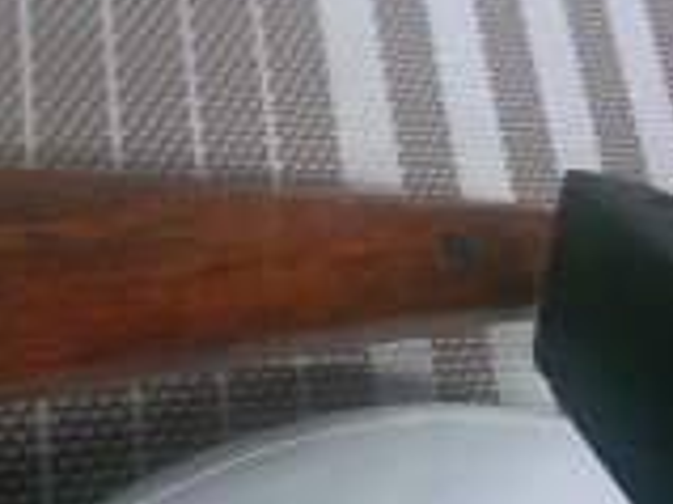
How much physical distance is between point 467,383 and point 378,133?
0.042 m

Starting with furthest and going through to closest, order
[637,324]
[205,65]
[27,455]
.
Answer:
[205,65] > [27,455] > [637,324]

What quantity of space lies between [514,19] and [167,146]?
0.078 metres

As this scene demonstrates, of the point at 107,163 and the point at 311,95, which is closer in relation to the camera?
the point at 107,163

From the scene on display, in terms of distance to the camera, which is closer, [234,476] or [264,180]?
[234,476]

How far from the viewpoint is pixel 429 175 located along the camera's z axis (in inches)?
6.18

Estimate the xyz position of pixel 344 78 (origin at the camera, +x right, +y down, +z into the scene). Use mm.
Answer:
(1, -29, 153)

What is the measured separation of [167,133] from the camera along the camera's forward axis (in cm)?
13.3

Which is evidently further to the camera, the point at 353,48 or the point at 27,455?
the point at 353,48

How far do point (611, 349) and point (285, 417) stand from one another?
5.4 cm

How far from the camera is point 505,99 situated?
0.171m

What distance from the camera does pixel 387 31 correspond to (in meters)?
0.161

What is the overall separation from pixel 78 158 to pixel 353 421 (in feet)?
0.170

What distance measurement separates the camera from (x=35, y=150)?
0.122 m

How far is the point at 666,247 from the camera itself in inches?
3.46

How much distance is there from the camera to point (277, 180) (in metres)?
0.141

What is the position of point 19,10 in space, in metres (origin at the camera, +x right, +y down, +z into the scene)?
(-0.046, -0.035, 0.125)

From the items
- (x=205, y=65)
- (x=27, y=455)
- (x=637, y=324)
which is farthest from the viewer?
(x=205, y=65)

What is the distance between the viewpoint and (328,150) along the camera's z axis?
0.485 feet

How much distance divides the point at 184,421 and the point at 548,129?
8.9 centimetres

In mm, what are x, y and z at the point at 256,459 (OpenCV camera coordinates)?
(-9, 23, 105)

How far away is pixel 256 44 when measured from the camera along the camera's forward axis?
0.146 meters

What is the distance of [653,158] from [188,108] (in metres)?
0.096
